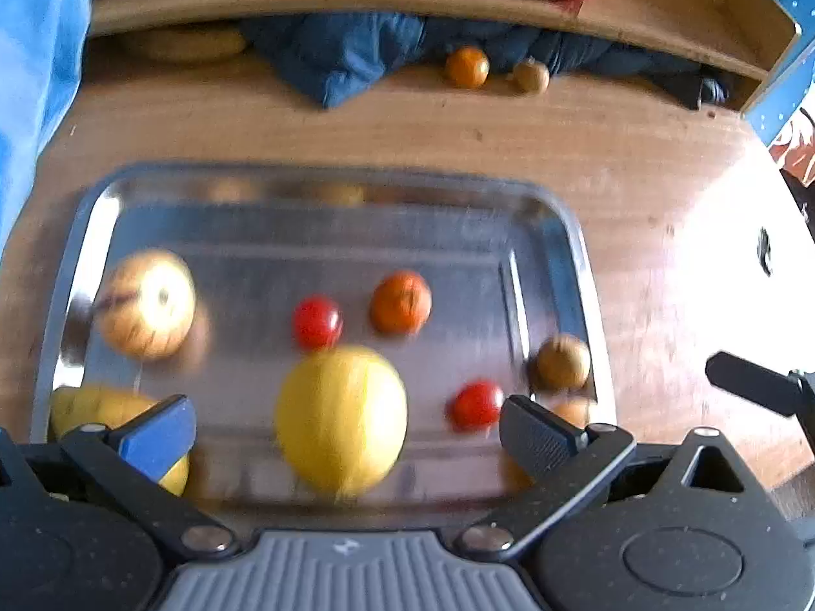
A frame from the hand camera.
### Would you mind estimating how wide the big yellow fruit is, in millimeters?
55 mm

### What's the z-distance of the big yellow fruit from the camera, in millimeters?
181 mm

